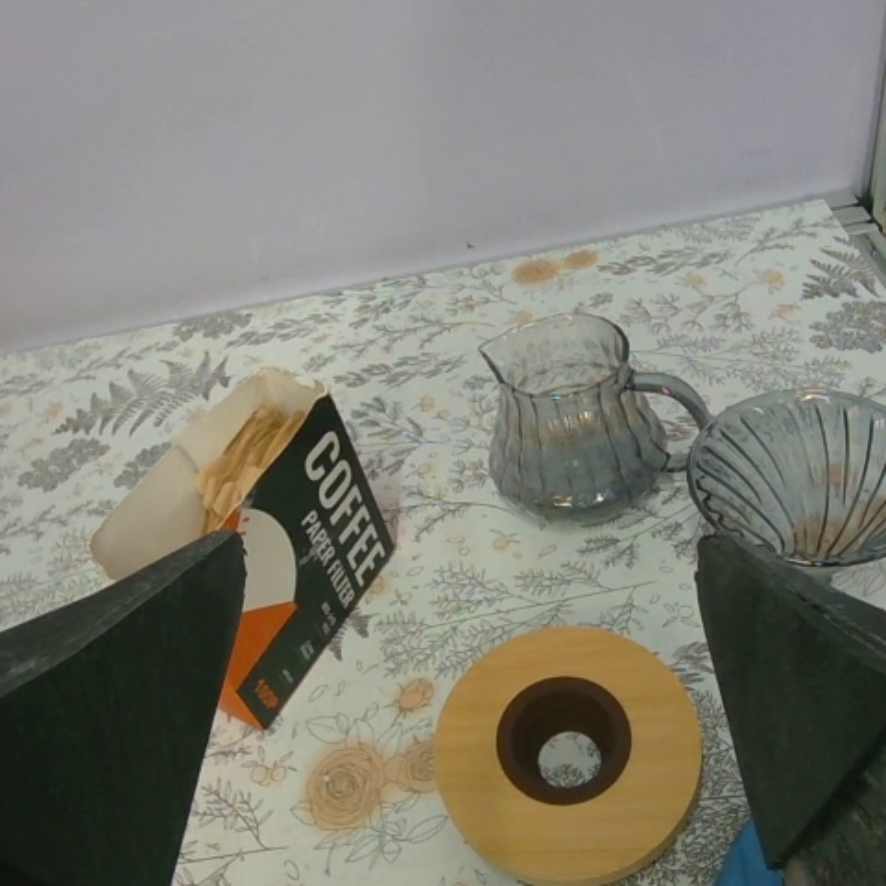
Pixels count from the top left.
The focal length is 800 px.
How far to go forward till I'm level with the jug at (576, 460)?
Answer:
Roughly 0.203 meters ahead of the tips.
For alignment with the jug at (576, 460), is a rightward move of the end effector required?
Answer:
Yep.
